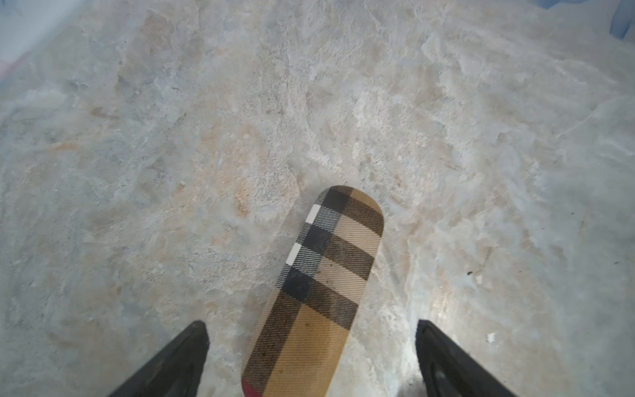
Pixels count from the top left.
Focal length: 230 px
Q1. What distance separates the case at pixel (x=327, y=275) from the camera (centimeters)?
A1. 16.2 centimeters

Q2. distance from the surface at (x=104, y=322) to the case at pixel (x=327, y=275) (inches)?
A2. 7.3 inches

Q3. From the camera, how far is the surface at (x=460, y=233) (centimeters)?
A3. 21.2 centimeters

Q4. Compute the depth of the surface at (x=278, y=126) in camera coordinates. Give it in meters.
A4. 0.236 meters

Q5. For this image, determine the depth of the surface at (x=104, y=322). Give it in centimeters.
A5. 17.9 centimeters

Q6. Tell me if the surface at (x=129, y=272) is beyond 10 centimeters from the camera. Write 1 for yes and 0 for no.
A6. 1

